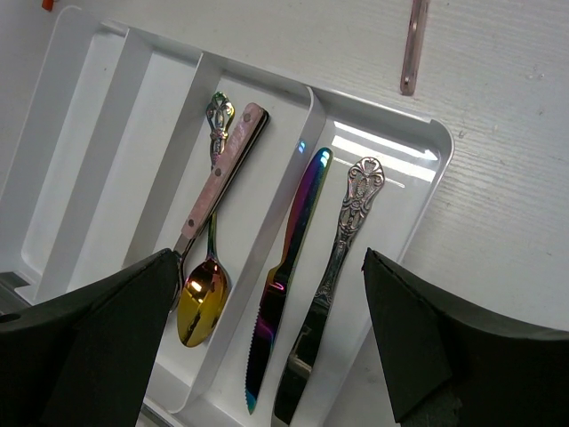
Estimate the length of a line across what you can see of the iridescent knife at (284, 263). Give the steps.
Physical size: about 20.1 cm
Edges: (245, 391), (320, 150)
Apparent size = sqrt((320 - 245)^2 + (391 - 150)^2) = 252 px
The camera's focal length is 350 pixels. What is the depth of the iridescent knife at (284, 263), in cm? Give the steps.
Depth = focal length * physical size / apparent size = 350 * 20.1 / 252 = 27.9 cm
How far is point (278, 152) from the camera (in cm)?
27.5
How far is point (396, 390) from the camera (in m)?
0.107
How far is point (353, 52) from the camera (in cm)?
26.2
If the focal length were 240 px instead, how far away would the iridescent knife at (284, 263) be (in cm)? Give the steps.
Depth = focal length * physical size / apparent size = 240 * 20.1 / 252 = 19.1 cm
